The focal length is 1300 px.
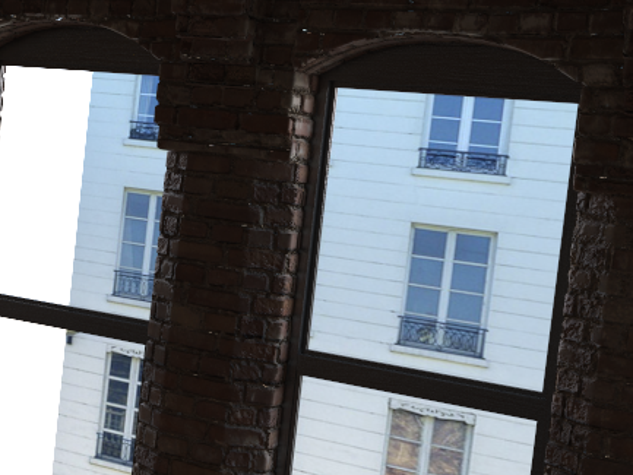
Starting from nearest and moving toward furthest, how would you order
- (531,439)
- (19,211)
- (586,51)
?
(586,51), (531,439), (19,211)

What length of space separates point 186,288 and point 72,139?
2.82ft

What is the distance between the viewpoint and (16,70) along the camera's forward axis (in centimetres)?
510

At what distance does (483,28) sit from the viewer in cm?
408

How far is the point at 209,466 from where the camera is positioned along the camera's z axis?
4.52 m

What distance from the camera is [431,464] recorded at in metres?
4.37

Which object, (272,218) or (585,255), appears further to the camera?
(272,218)

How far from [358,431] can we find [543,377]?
65cm

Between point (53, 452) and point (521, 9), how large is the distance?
2439mm

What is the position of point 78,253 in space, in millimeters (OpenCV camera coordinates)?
(-925, 63, 4973)

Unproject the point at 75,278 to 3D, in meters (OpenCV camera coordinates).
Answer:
(-0.94, 0.16, 4.98)

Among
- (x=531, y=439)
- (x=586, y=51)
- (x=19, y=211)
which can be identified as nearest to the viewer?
(x=586, y=51)

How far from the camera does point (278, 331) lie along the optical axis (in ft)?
14.7

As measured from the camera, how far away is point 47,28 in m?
4.99

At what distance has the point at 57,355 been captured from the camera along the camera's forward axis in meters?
4.98

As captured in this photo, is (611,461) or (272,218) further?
(272,218)

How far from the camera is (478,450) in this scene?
430cm

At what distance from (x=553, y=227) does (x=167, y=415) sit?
58.1 inches

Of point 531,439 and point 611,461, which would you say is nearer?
point 611,461

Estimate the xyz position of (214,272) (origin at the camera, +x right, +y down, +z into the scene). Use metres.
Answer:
(-0.36, 0.12, 4.50)

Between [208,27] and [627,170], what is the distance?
1410mm

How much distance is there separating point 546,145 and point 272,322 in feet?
3.54

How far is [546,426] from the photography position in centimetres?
420
